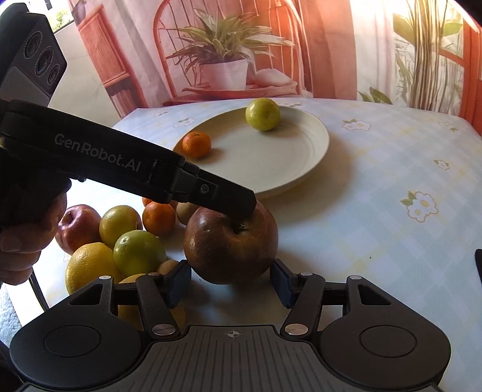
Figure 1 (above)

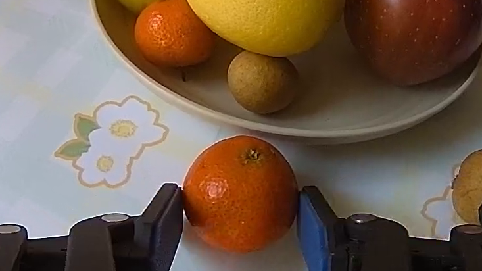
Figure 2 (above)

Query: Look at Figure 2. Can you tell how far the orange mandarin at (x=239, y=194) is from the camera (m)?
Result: 0.14 m.
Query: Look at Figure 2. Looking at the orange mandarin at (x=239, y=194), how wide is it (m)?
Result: 0.03 m.
